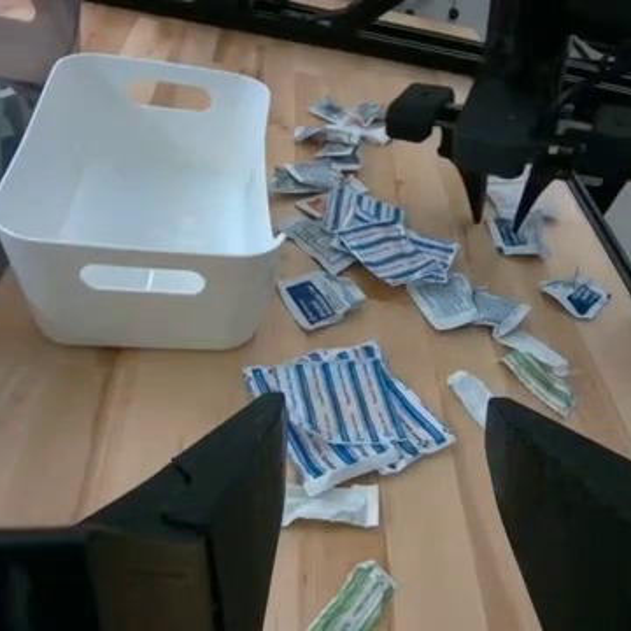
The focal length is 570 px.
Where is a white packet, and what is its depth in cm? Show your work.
Position in the image: (319, 295)
Endpoints: (288, 307), (357, 287)
Span in the image = √((357 - 288)² + (307 - 287)²) = 72 px
True span ≈ 4.9 cm
Distance = focal length × true span / span in the image = 570 × 4.9 / 72 = 38.8 cm
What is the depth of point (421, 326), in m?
0.381
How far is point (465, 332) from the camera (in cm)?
38.7
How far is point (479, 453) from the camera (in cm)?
32.1
